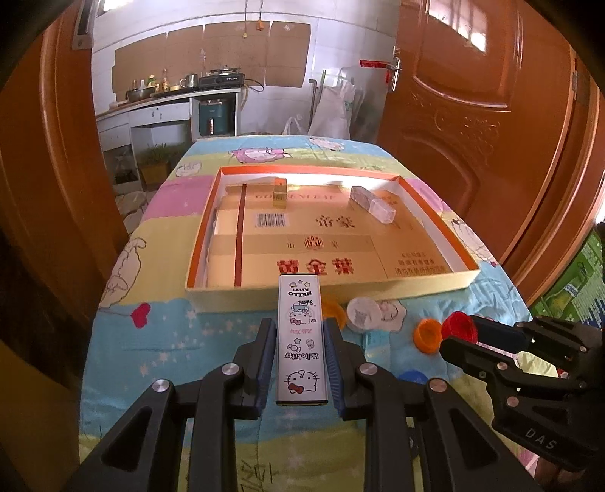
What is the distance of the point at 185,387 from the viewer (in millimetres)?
71

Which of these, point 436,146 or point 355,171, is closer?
point 355,171

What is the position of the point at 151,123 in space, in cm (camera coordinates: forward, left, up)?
(115.6, 105.5, 99.9)

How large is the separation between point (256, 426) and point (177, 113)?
5.753 feet

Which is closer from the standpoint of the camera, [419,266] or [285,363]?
[285,363]

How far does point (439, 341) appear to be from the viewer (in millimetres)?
172

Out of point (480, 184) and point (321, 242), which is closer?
point (321, 242)

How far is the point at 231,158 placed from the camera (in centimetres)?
42.3

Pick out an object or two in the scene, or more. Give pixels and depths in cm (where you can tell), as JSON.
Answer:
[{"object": "white Hello Kitty box", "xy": [300, 336], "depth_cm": 11.9}, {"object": "small gold box", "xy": [280, 193], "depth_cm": 27.9}, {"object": "clear block", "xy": [373, 204]}, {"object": "shallow cardboard tray", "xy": [340, 285], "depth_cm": 18.0}]

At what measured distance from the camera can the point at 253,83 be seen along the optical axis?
147.1cm

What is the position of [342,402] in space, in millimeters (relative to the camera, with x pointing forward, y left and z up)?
(69, -14, -47)

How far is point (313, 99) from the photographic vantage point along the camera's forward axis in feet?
5.444

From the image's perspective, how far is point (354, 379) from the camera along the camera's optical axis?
0.075 metres

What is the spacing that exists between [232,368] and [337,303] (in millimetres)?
126

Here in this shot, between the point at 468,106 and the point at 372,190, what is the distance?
0.550 meters

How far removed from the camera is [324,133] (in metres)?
1.344

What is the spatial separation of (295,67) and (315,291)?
2157 mm

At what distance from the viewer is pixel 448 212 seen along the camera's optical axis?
37.2cm
